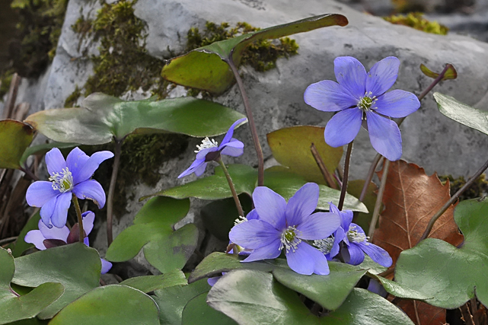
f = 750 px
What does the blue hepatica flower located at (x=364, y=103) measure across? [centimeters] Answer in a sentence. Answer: Edge to edge, the blue hepatica flower located at (x=364, y=103) spans 2.5 centimeters.
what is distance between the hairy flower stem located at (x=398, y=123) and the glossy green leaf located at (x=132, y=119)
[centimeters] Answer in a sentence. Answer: The vector from the hairy flower stem located at (x=398, y=123) to the glossy green leaf located at (x=132, y=119) has a length of 8.0 centimeters.
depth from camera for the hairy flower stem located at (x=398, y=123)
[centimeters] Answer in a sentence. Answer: Along the camera's viewing axis, the hairy flower stem located at (x=398, y=123) is 23.0 centimeters out.
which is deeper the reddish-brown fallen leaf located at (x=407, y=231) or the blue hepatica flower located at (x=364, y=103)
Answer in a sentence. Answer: Out of the reddish-brown fallen leaf located at (x=407, y=231) and the blue hepatica flower located at (x=364, y=103), the one further from the camera is the reddish-brown fallen leaf.
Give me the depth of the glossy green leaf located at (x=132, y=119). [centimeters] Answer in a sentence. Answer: Seen from the camera, the glossy green leaf located at (x=132, y=119) lies at a depth of 22.1 centimeters.
